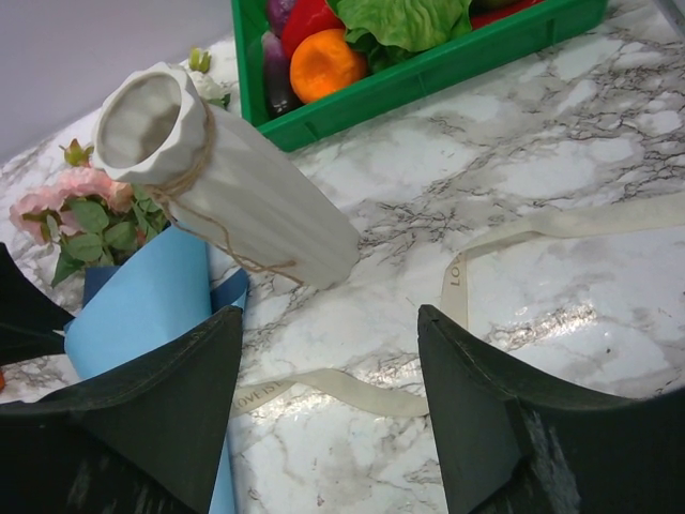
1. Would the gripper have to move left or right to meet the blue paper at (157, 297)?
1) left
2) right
1
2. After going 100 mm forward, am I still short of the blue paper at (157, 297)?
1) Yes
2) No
1
